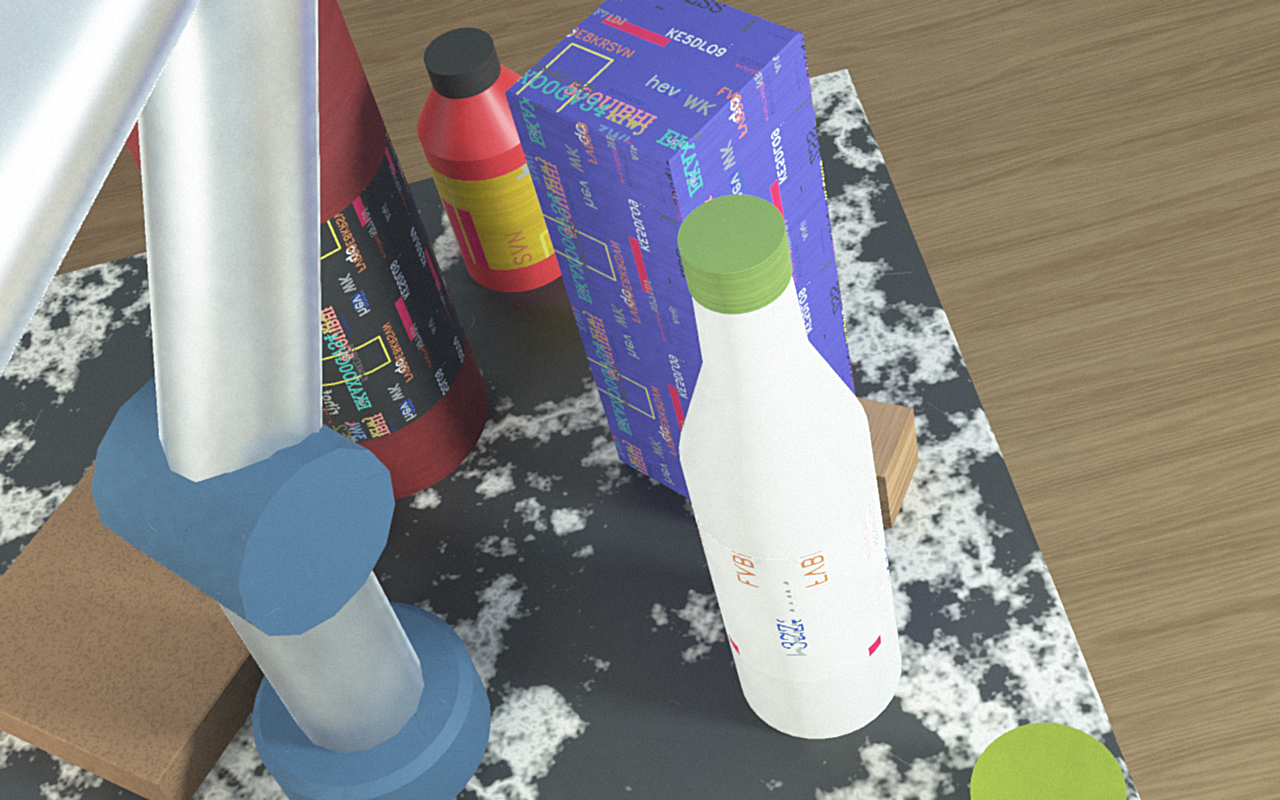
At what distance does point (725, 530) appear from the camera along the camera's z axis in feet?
1.874

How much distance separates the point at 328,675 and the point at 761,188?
21.9cm

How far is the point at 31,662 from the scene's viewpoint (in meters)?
0.716

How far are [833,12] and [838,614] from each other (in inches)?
54.99

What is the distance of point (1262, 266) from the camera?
5.212ft

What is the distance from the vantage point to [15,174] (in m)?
0.391

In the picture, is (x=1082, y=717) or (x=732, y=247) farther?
(x=1082, y=717)

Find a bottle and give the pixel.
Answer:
(783,486)

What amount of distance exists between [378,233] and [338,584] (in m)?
0.156

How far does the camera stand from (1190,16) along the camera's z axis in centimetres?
180.6

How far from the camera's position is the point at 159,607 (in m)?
0.721

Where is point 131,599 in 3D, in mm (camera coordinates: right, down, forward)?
(-202, 79, 726)

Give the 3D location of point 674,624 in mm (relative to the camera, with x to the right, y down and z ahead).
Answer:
(13, 86, 703)

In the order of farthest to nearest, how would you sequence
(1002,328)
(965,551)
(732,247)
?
(1002,328)
(965,551)
(732,247)

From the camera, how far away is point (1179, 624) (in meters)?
1.383

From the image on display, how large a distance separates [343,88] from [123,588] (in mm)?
232

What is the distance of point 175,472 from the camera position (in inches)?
21.62

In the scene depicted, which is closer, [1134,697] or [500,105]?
[500,105]
